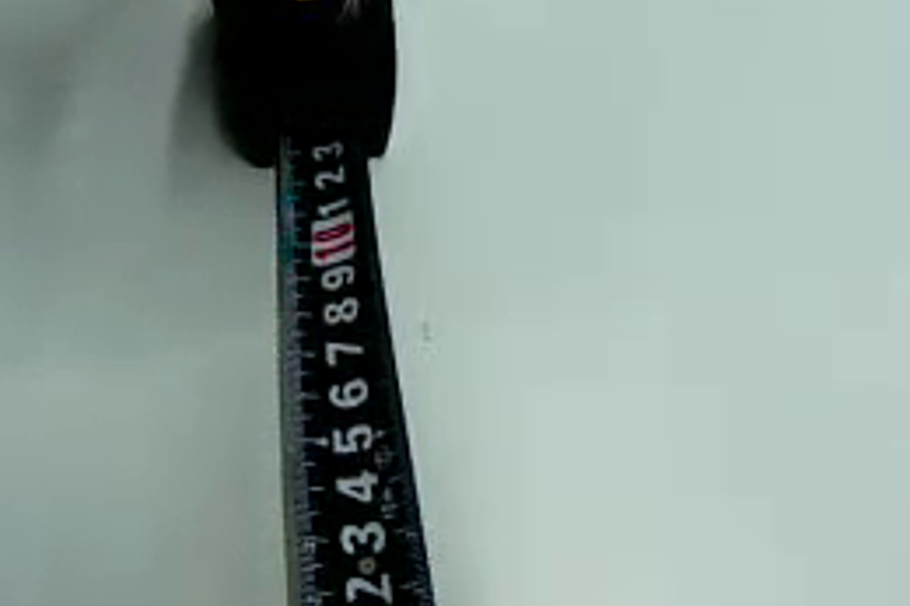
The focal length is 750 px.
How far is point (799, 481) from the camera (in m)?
0.136
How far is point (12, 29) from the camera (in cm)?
25.8
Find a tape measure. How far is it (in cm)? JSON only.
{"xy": [365, 604], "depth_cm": 11.7}
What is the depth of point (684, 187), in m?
0.182
